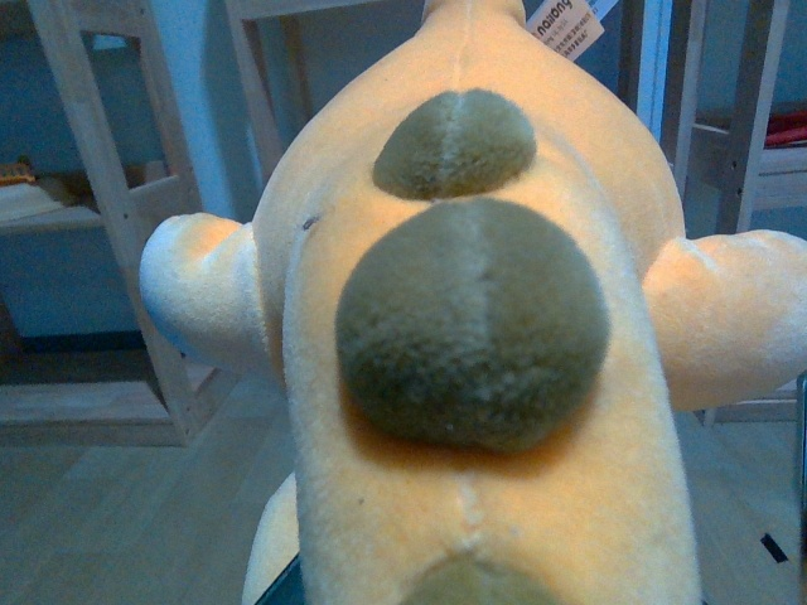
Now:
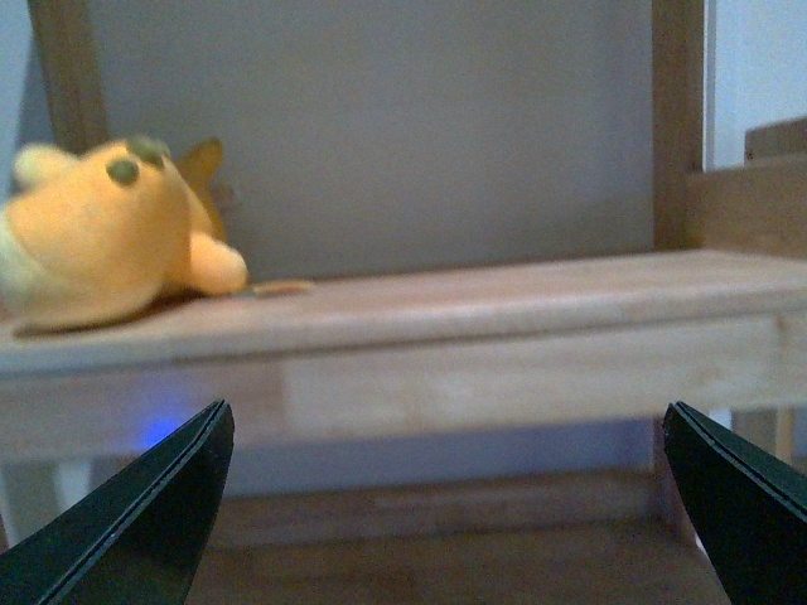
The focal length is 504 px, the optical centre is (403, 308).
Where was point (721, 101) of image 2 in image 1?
out of view
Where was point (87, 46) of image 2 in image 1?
out of view
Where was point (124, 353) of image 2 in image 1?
out of view
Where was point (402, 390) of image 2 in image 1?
out of view
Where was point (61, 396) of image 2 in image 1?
out of view
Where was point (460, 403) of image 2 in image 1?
out of view
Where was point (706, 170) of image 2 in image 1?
out of view
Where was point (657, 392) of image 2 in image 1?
out of view
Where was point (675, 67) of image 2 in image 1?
out of view
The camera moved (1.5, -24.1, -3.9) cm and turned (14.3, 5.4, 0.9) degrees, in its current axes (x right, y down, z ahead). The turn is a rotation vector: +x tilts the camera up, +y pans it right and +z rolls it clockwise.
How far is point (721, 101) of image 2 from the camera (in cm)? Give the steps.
Match in image 1: out of view, so can't triangulate
Estimated depth ≈ 50.5 cm
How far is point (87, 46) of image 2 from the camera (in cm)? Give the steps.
Match in image 1: out of view, so can't triangulate
Estimated depth ≈ 54.7 cm
